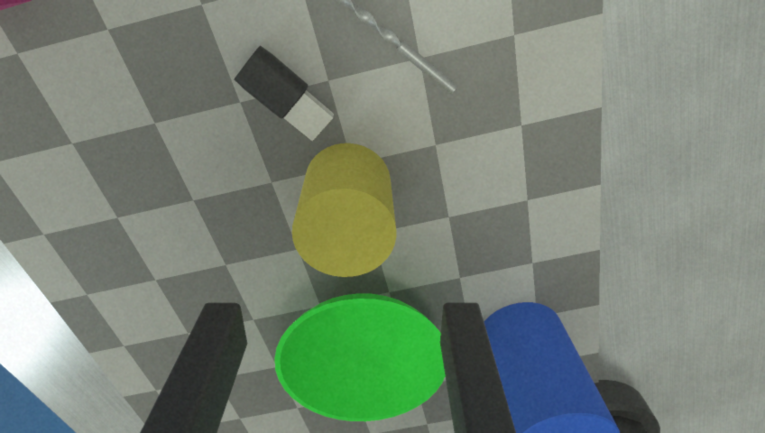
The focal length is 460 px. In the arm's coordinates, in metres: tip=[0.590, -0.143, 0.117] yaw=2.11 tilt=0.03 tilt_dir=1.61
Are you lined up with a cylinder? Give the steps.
Cylinder: pixel (345, 212)
Where the gripper would land: (349, 208)
Gap right in the picture ≈ -0.002 m
Gap up in the picture ≈ -0.001 m
Picture right, in the arm's axes = (cos(yaw), sin(yaw)) = (cos(2.11), sin(2.11)) = (-0.513, 0.858)
Picture up, in the arm's axes = (-sin(yaw), cos(yaw)) = (-0.858, -0.513)
Move = gap right × picture right + gap up × picture up = -0.002 × (-0.513, 0.858) + (-0.001) × (-0.858, -0.513) = (0.002, -0.001) m
Target = tip + move = (0.590, -0.143) + (0.002, -0.001) = (0.592, -0.144) m
Length of the move = √(0.002² + (-0.001)²) = 0.002 m
Lined up (within 0.02 m)? 0.002 < 0.02, so yes
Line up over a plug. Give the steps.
Plug: pixel (283, 93)
Where the gripper would land: (349, 208)
Gap right in the picture ≈ -0.028 m
Gap up in the picture ≈ 0.038 m
Picture right, in the arm's axes = (cos(yaw), sin(yaw)) = (cos(2.11), sin(2.11)) = (-0.513, 0.858)
Picture up, in the arm's axes = (-sin(yaw), cos(yaw)) = (-0.858, -0.513)
Move = gap right × picture right + gap up × picture up = -0.028 × (-0.513, 0.858) + 0.038 × (-0.858, -0.513) = (-0.018, -0.044) m
Target = tip + move = (0.590, -0.143) + (-0.018, -0.044) = (0.572, -0.187) m
Length of the move = √((-0.018)² + (-0.044)²) = 0.048 m
Lined up to begin with (within 0.02 m)? 0.048 ≥ 0.02, so no
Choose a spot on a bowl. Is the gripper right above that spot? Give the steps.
Bowl: pixel (360, 358)
Where the gripper would land: (349, 208)
Gap right in the picture ≈ 0.001 m
Gap up in the picture ≈ -0.135 m
Picture right, in the arm's axes = (cos(yaw), sin(yaw)) = (cos(2.11), sin(2.11)) = (-0.513, 0.858)
Picture up, in the arm's axes = (-sin(yaw), cos(yaw)) = (-0.858, -0.513)
Move = gap right × picture right + gap up × picture up = 0.001 × (-0.513, 0.858) + (-0.135) × (-0.858, -0.513) = (0.115, 0.070) m
Target = tip + move = (0.590, -0.143) + (0.115, 0.070) = (0.705, -0.073) m
Length of the move = √(0.115² + 0.070²) = 0.135 m
Lined up (within 0.02 m)? 0.135 ≥ 0.02, so no
